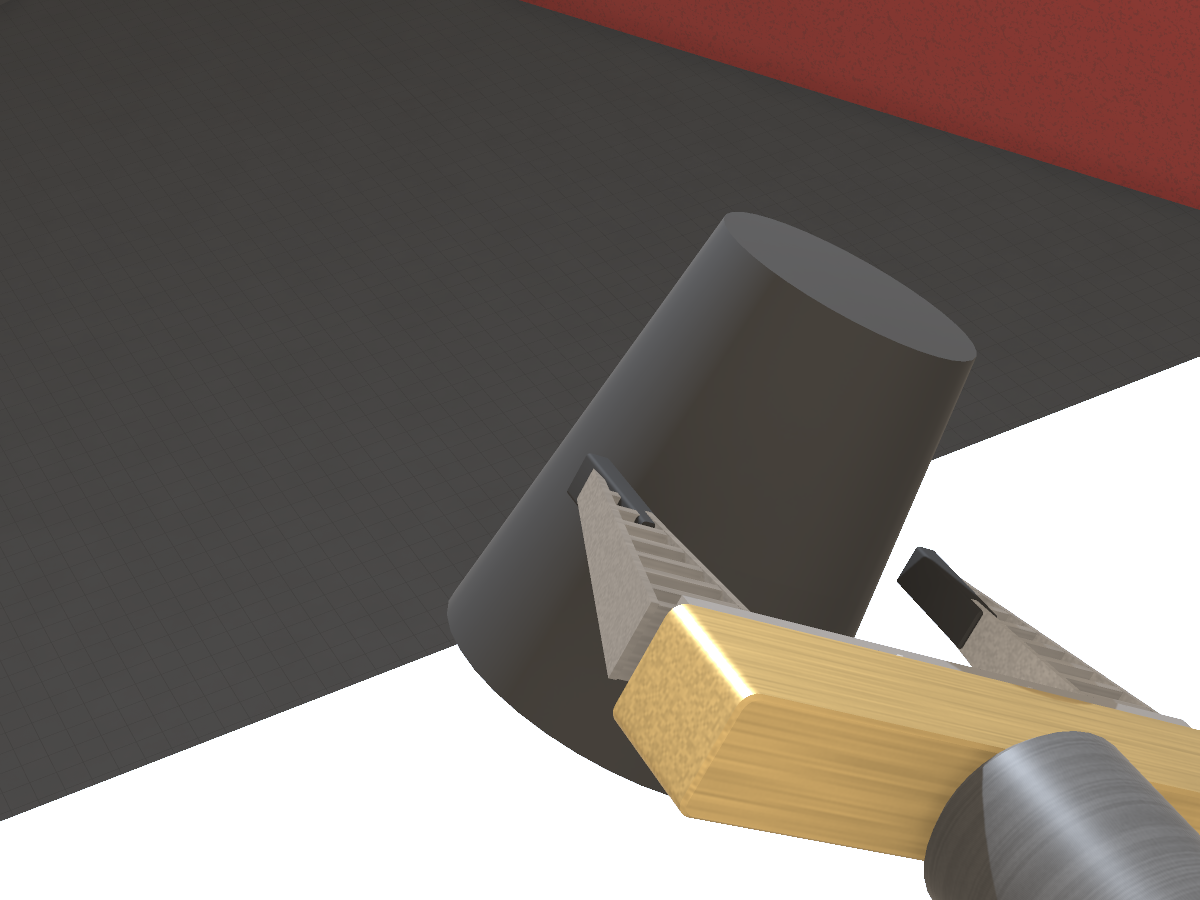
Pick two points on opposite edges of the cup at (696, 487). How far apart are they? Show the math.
True size ~ 7.1 cm
Edges: (586, 408), (865, 609)
Apparent size = sqrt((865 - 586)**2 + (609 - 408)**2) = 344 px
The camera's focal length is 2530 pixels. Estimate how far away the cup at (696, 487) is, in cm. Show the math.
Depth = focal length * true size / apparent size = 2530 * 7.1 / 344 = 52.2 cm
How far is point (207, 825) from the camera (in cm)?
86.7
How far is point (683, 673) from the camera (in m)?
0.418
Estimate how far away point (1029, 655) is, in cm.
51.5
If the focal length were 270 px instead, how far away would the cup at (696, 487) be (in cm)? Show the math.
Depth = focal length * true size / apparent size = 270 * 7.1 / 344 = 5.6 cm
